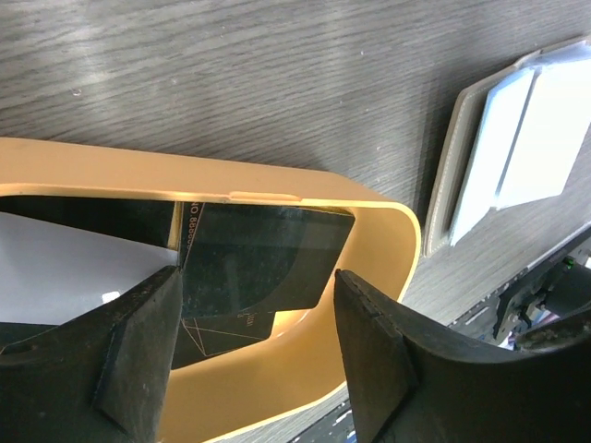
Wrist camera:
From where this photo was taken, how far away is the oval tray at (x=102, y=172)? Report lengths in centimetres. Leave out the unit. 9.2
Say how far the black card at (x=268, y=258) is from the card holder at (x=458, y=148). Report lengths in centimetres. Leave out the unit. 12.0
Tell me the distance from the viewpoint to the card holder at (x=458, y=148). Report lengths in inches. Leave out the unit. 8.5
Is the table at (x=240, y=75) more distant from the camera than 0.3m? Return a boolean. False
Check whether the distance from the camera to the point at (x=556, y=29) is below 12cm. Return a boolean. False
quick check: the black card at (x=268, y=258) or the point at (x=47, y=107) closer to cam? point at (x=47, y=107)
